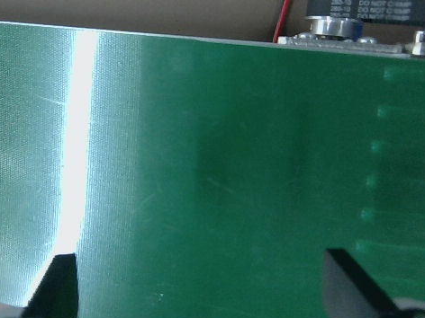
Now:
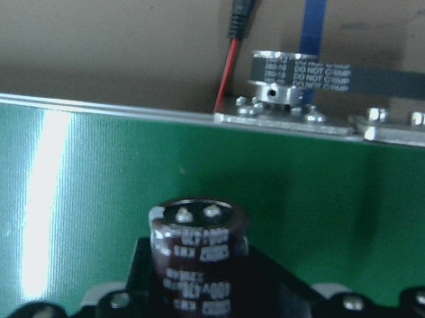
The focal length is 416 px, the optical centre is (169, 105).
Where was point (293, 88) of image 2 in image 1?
[345, 21]
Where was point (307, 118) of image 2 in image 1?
[360, 41]
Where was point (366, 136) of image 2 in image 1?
[413, 52]
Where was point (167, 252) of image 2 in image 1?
moved
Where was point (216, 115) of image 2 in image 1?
[280, 39]
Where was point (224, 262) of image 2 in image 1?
moved
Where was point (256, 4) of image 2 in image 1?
out of view
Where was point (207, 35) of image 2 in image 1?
out of view
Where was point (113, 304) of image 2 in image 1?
on the gripper
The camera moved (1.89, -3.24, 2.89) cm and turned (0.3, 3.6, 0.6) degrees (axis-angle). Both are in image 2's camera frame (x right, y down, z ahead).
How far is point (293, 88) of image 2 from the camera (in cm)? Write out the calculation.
In image 1: (345, 21)
Lens distortion: small
With the camera's turn undone = (345, 21) rotated by (-0.3, -3.6, -0.6) degrees = (314, 24)
Parallax in y = 24 - 88 = -64 px
Pixels from centre = 24 - 105 = -81 px
Depth = (focal length * move down - pixels from centre * move ahead) / parallax = (416 * (-3.24) - (-81) * 2.89) / (-64) = (-1347.84 - (-234.09)) / (-64) = -1113.75 / (-64) = 17.4 cm
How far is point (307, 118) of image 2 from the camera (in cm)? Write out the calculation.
In image 1: (360, 41)
Lens distortion: small
With the camera's turn undone = (360, 41) rotated by (-0.3, -3.6, -0.6) degrees = (328, 43)
Parallax in y = 43 - 118 = -75 px
Pixels from centre = 43 - 105 = -62 px
Depth = (focal length * move down - pixels from centre * move ahead) / parallax = (416 * (-3.24) - (-62) * 2.89) / (-75) = (-1347.84 - (-179.18)) / (-75) = -1168.66 / (-75) = 15.6 cm
